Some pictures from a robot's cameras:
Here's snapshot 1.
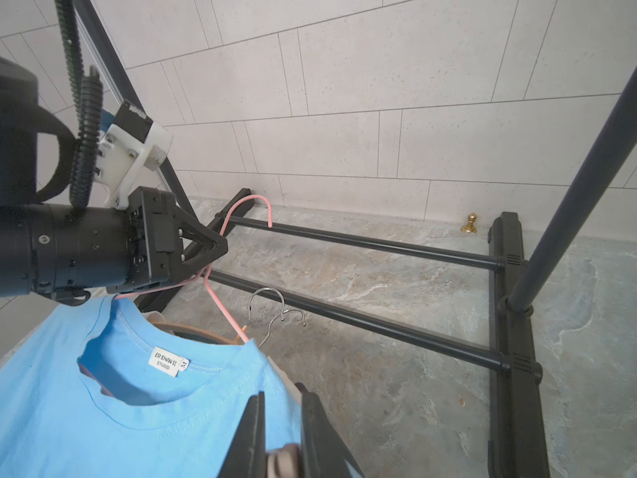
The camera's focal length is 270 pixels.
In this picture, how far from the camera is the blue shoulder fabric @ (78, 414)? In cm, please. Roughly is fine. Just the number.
21
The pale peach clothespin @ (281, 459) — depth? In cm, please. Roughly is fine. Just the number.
7
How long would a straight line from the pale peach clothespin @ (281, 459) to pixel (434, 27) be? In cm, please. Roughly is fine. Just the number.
50
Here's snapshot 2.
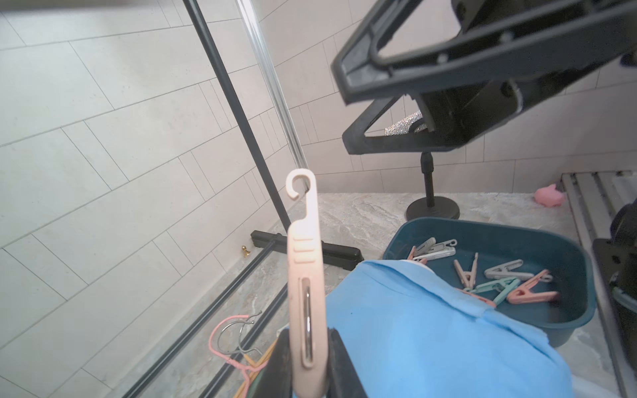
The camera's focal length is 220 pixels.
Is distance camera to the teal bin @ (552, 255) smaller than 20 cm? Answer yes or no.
No.
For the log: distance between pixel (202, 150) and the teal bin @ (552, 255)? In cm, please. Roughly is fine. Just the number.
75
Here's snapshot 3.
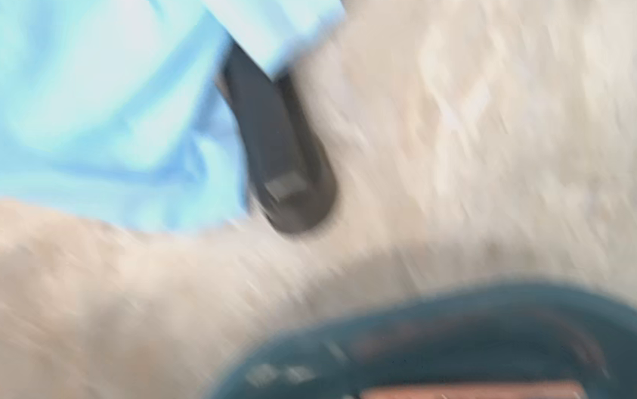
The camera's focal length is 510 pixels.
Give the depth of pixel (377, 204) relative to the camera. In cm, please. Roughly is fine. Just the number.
27
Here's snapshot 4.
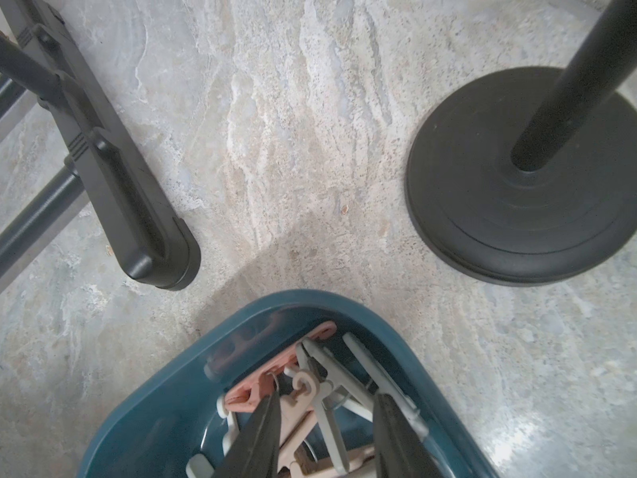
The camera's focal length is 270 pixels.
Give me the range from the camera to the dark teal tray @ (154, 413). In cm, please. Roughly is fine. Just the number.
13
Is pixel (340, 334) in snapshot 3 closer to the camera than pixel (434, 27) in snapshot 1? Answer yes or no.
Yes.
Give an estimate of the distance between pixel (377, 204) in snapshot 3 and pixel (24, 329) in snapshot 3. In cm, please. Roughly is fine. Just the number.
23
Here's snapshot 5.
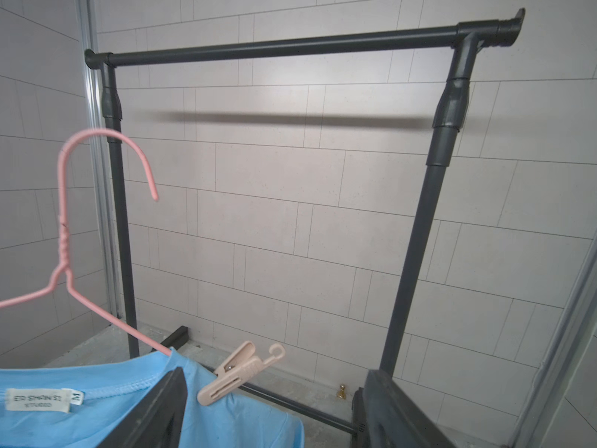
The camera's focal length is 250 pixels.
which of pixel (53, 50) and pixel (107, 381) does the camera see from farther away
pixel (53, 50)
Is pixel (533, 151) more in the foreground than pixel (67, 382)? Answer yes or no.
No.
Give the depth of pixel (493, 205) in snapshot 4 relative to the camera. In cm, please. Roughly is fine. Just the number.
14
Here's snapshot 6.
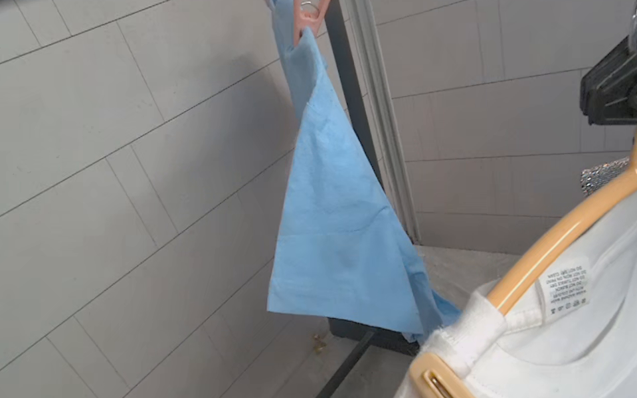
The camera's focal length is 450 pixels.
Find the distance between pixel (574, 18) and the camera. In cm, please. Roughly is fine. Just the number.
73
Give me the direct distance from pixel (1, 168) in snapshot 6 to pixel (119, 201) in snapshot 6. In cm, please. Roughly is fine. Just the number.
12
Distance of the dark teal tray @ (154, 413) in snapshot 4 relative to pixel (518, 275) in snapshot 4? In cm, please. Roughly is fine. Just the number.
19
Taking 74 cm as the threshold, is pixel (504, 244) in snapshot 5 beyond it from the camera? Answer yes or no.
No.
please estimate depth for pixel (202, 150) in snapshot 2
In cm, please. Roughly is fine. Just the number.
61
